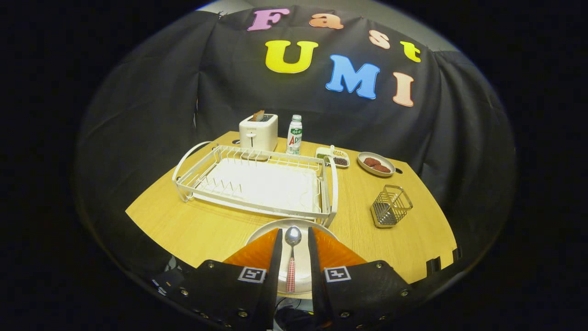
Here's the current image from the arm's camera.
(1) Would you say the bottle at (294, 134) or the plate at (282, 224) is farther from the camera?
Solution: The bottle
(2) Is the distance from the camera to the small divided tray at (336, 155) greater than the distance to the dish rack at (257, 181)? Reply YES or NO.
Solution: YES
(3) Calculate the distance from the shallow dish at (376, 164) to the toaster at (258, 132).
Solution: 50.6 cm
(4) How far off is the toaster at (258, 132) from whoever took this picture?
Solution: 45.9 cm
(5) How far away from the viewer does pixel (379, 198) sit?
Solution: 35.6 cm
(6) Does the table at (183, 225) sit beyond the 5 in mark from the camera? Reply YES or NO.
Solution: YES
